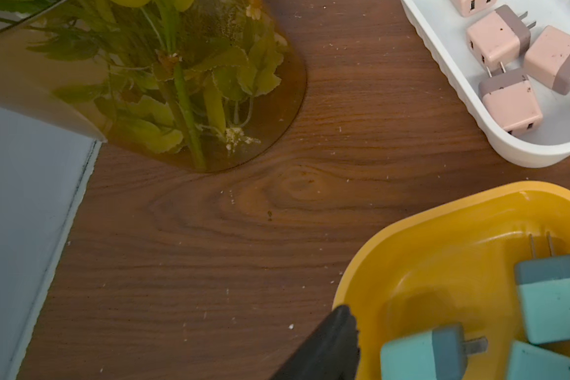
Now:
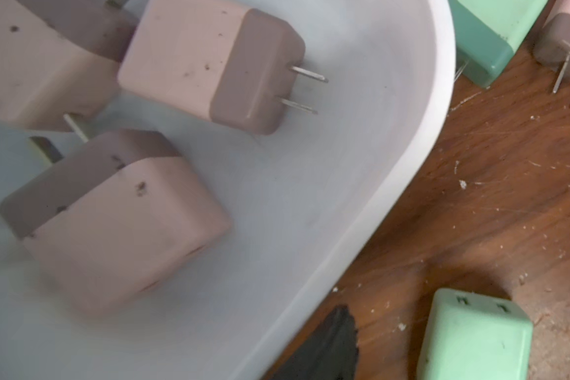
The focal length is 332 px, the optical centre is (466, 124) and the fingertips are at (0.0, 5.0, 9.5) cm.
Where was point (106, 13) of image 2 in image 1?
[528, 31]
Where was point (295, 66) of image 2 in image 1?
out of view
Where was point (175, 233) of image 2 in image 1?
[536, 110]
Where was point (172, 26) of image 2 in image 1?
[551, 39]
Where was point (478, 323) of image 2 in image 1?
out of view
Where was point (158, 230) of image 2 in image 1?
[530, 106]
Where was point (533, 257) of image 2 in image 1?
out of view
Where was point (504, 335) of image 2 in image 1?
out of view
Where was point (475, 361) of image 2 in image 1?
out of view
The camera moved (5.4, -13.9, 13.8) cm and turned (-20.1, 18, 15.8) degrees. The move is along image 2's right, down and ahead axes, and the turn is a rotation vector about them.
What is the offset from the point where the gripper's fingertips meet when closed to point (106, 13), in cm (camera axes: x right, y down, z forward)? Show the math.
In image 1: (528, 31)
Lens distortion: small
With the camera's turn undone = (528, 31) rotated by (20.1, -18, -15.8) degrees = (373, -116)
Parallax in x = 373 - 106 = 267 px
Pixels from centre = 373 - 466 = -93 px
Depth = (focal length × move right - pixels from centre × move ahead) / parallax = (332 × 5.4 - (-93) × 13.8) / 267 = (1792.8 - (-1283.4)) / 267 = 3076.2 / 267 = 11.5 cm
Right of the camera ≈ -12.5 cm
Down from the camera ≈ -3.6 cm
From the fingertips = (right, down, depth) - fingertips = (-12.5, -3.6, 11.5) - (0.0, 5.0, 9.5) = (-12.5, -8.6, 2.0) cm
Would closing now pinch that exact spot? no
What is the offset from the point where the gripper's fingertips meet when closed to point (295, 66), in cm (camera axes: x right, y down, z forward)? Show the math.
In image 1: out of view, so can't triangulate
Depth by eye ≈ 13.3 cm
Right of the camera = (x - centre x) × depth / focal length = (295 - 466) × 13.3 / 332 = -6.9 cm
Down from the camera = (y - centre y) × depth / focal length = (66 - 124) × 13.3 / 332 = -2.3 cm
From the fingertips = (right, down, depth) - fingertips = (-6.9, -2.3, 13.3) - (0.0, 5.0, 9.5) = (-6.9, -7.3, 3.8) cm
Would closing now pinch that exact spot? no
